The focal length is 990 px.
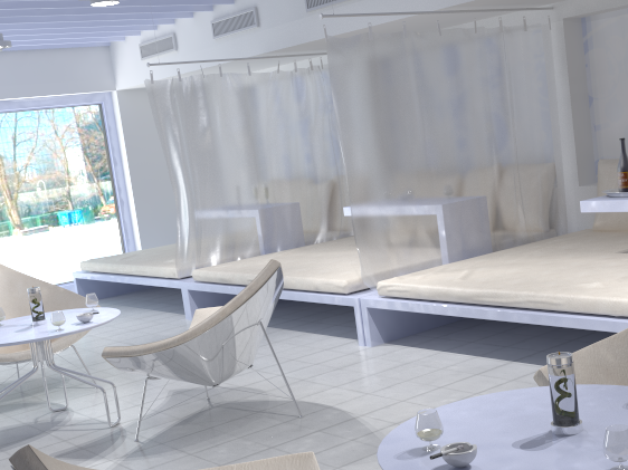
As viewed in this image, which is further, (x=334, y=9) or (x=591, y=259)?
(x=334, y=9)

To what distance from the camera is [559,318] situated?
15.4 feet

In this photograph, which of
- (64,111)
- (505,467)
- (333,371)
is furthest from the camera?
(64,111)

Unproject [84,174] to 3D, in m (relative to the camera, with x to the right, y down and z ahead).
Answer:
(-2.74, -0.72, 12.13)

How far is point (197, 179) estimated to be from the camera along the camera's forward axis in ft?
25.7

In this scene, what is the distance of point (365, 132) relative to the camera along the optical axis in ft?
19.6

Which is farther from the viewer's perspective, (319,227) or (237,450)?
(319,227)

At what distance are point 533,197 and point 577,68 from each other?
98 cm

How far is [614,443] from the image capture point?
1.98 m

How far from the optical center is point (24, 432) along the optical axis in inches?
200

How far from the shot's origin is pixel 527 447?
7.34 ft

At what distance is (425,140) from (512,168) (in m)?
0.79

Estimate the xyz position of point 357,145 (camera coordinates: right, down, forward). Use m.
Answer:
(0.26, -0.53, 5.92)

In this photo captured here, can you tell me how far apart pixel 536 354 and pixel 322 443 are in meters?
1.54

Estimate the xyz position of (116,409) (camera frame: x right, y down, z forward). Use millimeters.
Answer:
(-983, 873, 5010)

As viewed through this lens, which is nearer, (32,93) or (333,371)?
(333,371)

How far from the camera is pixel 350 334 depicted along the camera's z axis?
6389mm

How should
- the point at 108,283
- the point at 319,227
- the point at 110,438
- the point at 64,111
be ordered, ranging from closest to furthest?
the point at 110,438, the point at 319,227, the point at 108,283, the point at 64,111

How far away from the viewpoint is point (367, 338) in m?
5.95

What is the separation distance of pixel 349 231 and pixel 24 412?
3.86m

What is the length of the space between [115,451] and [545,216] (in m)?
3.68

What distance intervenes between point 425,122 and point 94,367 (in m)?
2.63

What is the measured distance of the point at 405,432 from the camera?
247cm
